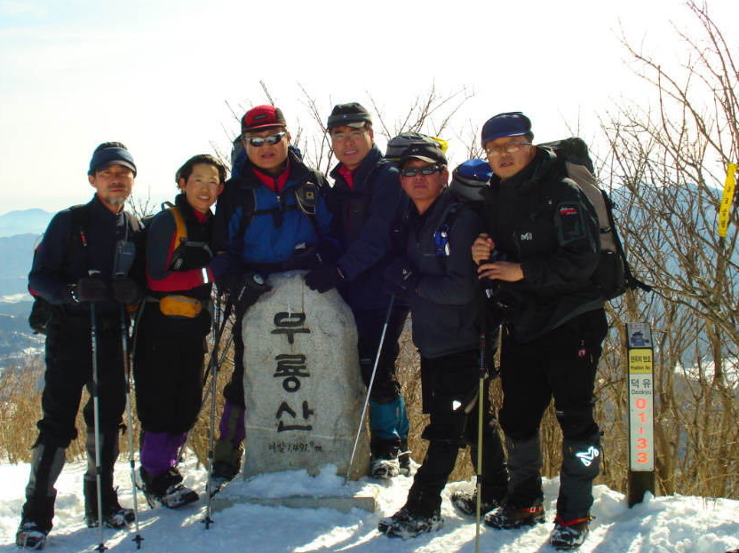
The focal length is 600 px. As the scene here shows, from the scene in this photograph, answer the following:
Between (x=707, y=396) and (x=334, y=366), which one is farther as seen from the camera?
(x=707, y=396)

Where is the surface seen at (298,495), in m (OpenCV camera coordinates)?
(-0.46, 1.43, 3.97)

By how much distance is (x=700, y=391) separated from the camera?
23.8ft

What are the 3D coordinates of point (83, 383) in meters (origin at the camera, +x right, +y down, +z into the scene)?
(-1.71, 0.64, 3.61)

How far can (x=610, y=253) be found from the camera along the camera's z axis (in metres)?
3.40

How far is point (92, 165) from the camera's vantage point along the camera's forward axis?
371 cm

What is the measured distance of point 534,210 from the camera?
3.37 meters

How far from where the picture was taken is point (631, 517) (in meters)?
3.68

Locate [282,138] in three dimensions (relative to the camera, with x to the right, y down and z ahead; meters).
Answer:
(-0.59, -0.94, 4.08)

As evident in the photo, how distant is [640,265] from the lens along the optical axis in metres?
5.97

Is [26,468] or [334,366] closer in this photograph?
[334,366]

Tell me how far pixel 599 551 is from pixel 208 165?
3304mm

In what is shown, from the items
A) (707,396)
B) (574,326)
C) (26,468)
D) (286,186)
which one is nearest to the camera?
(574,326)

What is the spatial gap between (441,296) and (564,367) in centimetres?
78

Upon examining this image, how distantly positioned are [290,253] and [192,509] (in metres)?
1.85

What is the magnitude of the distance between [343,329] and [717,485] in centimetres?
415

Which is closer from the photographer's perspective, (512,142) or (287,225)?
(512,142)

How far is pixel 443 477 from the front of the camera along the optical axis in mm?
3574

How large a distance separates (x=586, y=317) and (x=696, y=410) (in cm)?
466

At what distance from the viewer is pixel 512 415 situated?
3655 millimetres

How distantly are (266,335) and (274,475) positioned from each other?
0.95m

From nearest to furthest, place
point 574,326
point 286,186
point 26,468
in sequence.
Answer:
point 574,326 → point 286,186 → point 26,468

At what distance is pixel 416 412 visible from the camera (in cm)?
803
